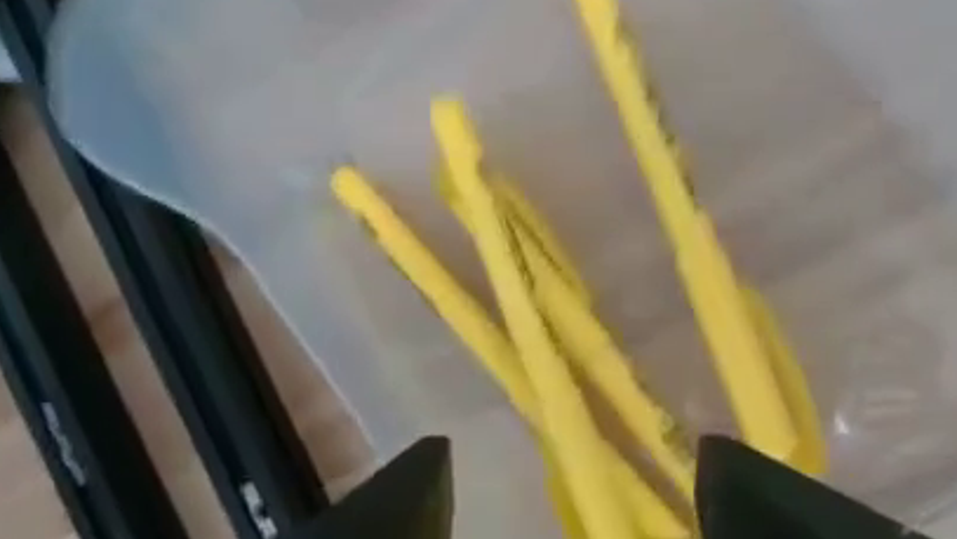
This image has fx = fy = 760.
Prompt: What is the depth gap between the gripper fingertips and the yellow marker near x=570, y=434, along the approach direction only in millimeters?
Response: 56

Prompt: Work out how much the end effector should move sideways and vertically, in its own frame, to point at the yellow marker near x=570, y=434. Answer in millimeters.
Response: 3 to the right / 21 down

